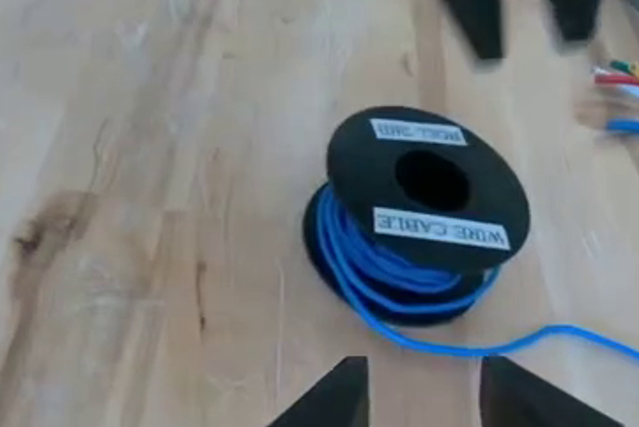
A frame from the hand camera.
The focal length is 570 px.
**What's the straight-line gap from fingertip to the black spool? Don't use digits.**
seven centimetres

